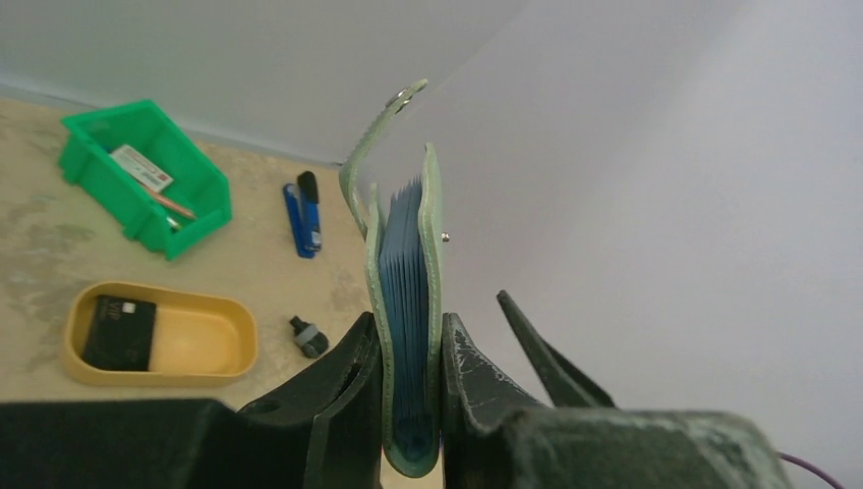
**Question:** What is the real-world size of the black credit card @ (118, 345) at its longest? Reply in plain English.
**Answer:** My estimate is 8.0 centimeters.

